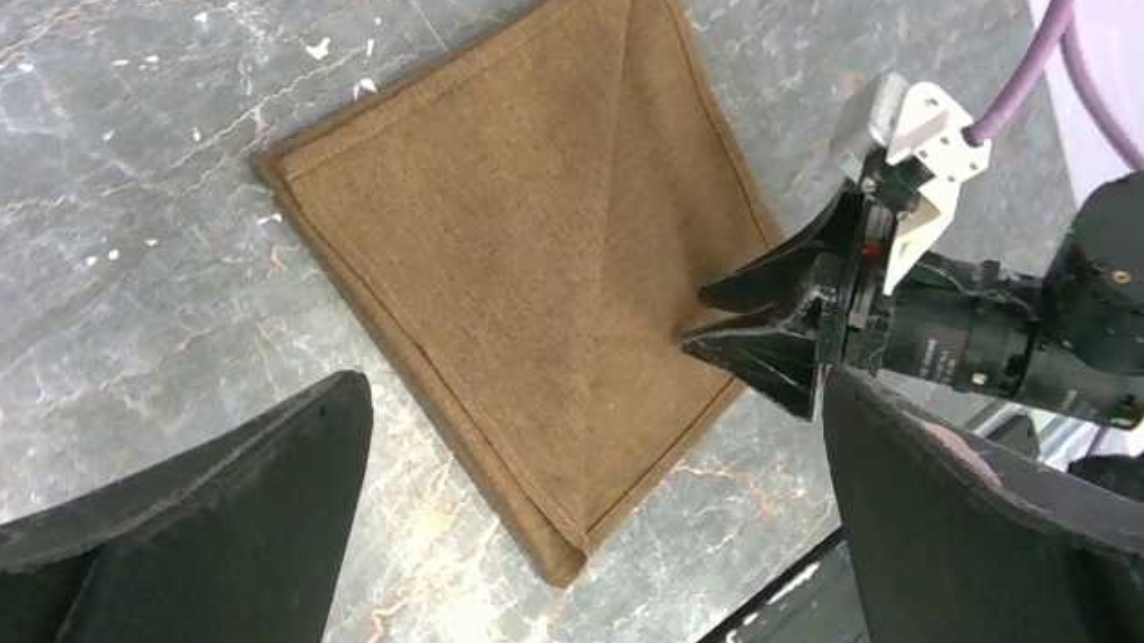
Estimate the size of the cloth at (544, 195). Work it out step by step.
Physical span: about 23.7 cm
Edges: (455, 57), (698, 435)
Span in pixels = sqrt((698 - 455)^2 + (435 - 57)^2) = 449 px
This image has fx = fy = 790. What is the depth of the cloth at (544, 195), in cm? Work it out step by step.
Depth = focal length * physical span / span in pixels = 790 * 23.7 / 449 = 41.7 cm
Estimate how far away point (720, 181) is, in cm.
46.2
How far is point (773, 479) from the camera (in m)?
0.474
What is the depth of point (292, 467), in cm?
11.0
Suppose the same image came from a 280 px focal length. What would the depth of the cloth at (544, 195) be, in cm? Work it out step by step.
Depth = focal length * physical span / span in pixels = 280 * 23.7 / 449 = 14.8 cm
